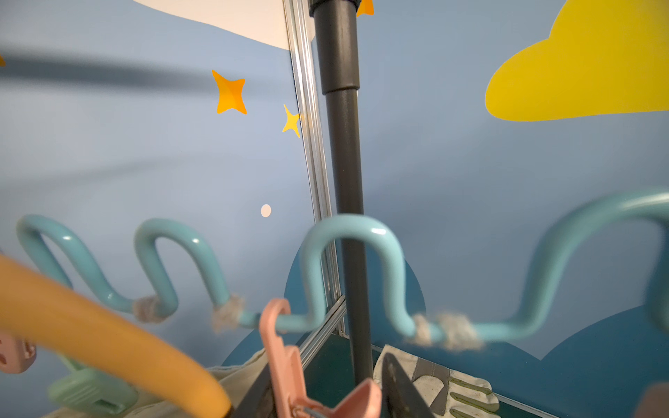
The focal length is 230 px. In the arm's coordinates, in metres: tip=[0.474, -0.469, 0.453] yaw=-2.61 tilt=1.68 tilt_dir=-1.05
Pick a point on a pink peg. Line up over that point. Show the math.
Pink peg: at (286, 364)
Going straight down, the gripper lands at: (330, 359)
Offset right in the picture ≈ -0.015 m
Offset up in the picture ≈ -0.008 m
Picture right, in the arm's axes = (cos(yaw), sin(yaw)) = (cos(-2.61), sin(-2.61)) = (-0.862, -0.507)
Picture up, in the arm's axes = (-sin(yaw), cos(yaw)) = (0.507, -0.862)
Move = offset right × picture right + offset up × picture up = -0.015 × (-0.862, -0.507) + (-0.008) × (0.507, -0.862) = (0.009, 0.015) m
Goal = tip + move = (0.474, -0.469) + (0.009, 0.015) = (0.483, -0.454) m
Length of the move = √(0.009² + 0.015²) = 0.017 m
Lined up to begin with (within 0.02 m)? 0.017 < 0.02, so yes
